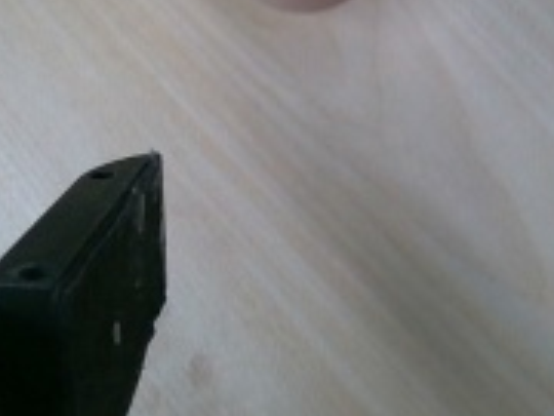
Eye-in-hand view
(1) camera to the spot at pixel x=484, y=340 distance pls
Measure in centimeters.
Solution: 16.3 centimeters
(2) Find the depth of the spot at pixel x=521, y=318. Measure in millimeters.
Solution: 162 millimeters
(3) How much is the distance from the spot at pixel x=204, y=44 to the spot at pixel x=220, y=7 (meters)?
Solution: 0.011 meters
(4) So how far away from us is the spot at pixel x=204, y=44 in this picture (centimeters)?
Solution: 17.4 centimeters
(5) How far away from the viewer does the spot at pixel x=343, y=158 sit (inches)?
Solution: 6.7 inches
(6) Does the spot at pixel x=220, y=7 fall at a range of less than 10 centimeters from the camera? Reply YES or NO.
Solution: NO
